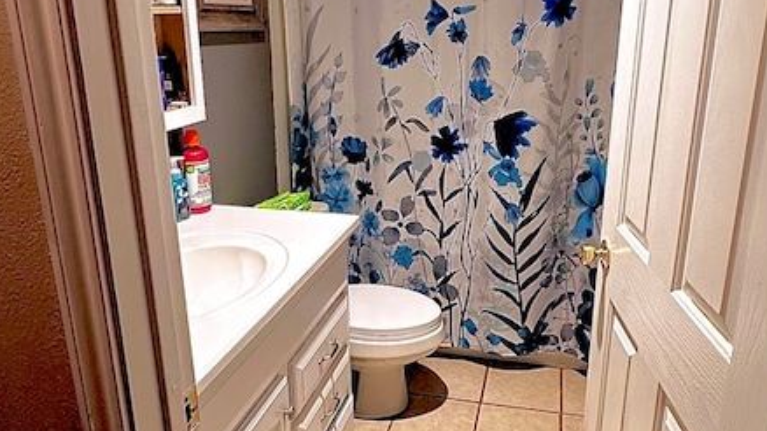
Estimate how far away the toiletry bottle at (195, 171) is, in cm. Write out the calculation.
Edge pixels: (190, 128), (204, 213)
Actual size ≈ 24.3 cm
Size in pixels = sqrt((204 - 190)^2 + (213 - 128)^2) = 86 px
Focal length ≈ 610 px
Distance = focal length * actual size / size in pixels = 610 * 24.3 / 86 = 172.4 cm
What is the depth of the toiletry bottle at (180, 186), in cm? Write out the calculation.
Edge pixels: (175, 157), (184, 221)
Actual size ≈ 18.0 cm
Size in pixels = sqrt((184 - 175)^2 + (221 - 157)^2) = 65 px
Distance = focal length * actual size / size in pixels = 610 * 18.0 / 65 = 168.9 cm
